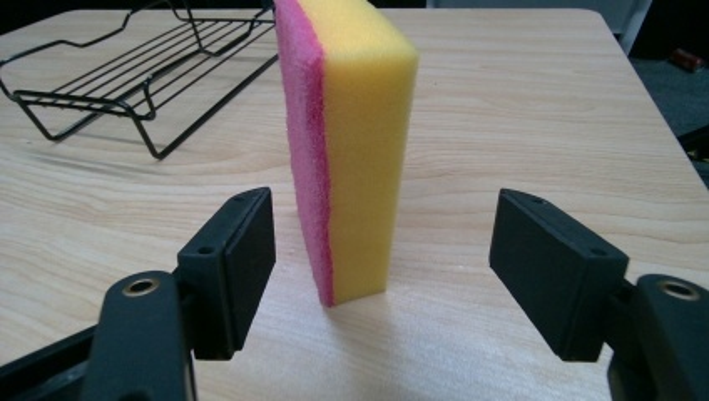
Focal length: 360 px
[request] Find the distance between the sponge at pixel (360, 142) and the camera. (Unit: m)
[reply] 0.11 m
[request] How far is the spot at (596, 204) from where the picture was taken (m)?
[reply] 0.20 m
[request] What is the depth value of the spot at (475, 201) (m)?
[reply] 0.20 m
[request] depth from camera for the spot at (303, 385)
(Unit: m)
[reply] 0.14 m
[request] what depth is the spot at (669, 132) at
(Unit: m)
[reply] 0.24 m
